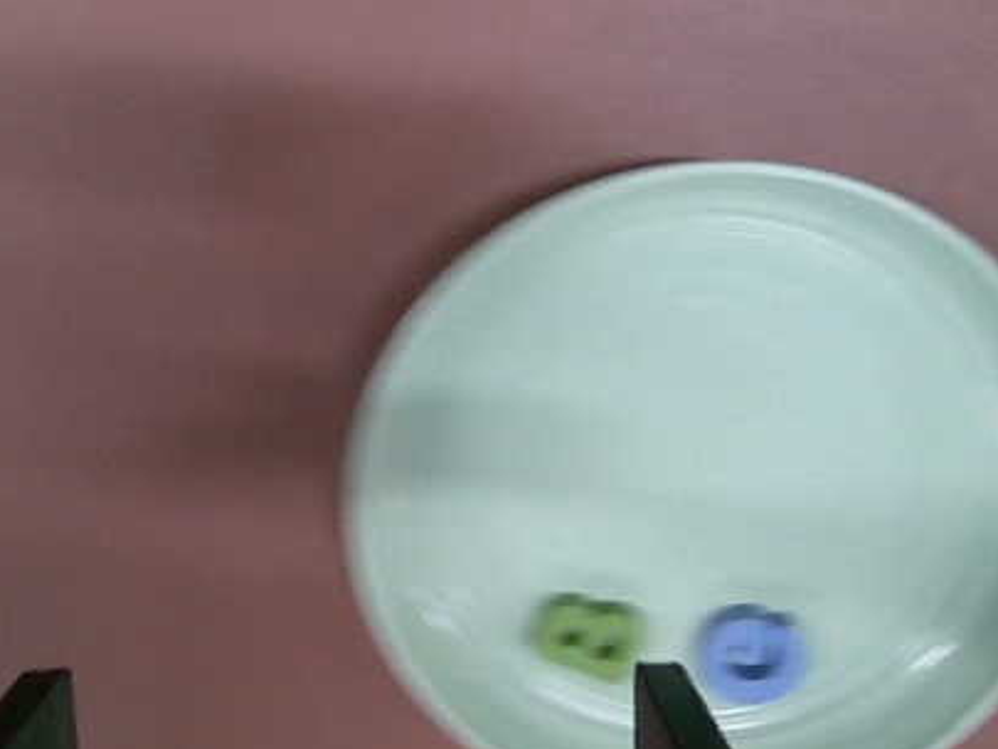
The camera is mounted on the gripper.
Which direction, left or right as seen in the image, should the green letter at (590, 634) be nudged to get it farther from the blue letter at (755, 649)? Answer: Left
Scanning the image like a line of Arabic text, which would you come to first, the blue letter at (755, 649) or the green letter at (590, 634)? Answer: The blue letter
